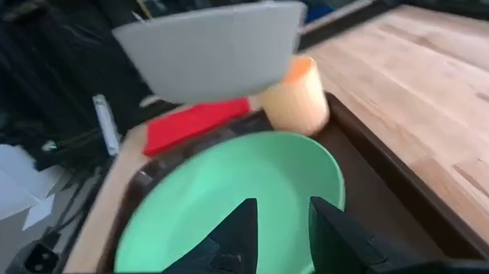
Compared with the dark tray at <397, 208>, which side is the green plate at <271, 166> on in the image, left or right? left
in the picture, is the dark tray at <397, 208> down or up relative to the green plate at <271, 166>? down
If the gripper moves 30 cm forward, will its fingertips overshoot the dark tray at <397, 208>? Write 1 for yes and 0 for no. 1
